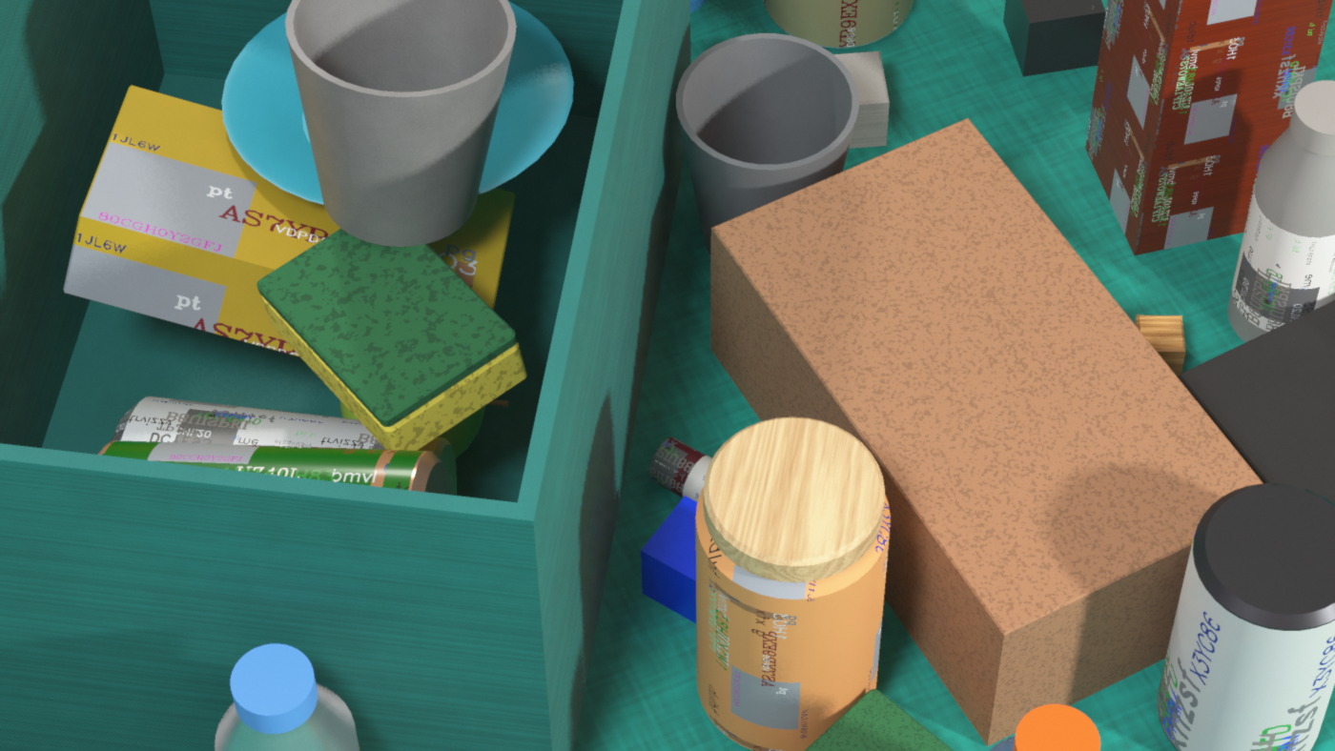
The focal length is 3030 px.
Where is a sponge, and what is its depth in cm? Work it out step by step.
Location: (393, 335)
Edges: (329, 386), (454, 271)
Size in the image = √((454 − 329)² + (386 − 271)²) = 170 px
Physical size ≈ 6.7 cm
Distance from the camera = focal length × physical size ÷ size in the image = 3030 × 6.7 ÷ 170 = 119.4 cm
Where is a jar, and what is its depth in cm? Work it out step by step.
Location: (789, 581)
Edges: (696, 583), (884, 583)
Size in the image = 884 − 696 = 188 px
Physical size ≈ 7.2 cm
Distance from the camera = focal length × physical size ÷ size in the image = 3030 × 7.2 ÷ 188 = 116.0 cm
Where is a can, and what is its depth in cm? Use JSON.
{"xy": [1254, 625], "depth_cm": 112.4}
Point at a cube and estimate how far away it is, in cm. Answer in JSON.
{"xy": [1055, 33], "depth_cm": 142.6}
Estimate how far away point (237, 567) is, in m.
1.083
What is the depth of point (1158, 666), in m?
1.249
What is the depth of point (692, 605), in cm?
125.4
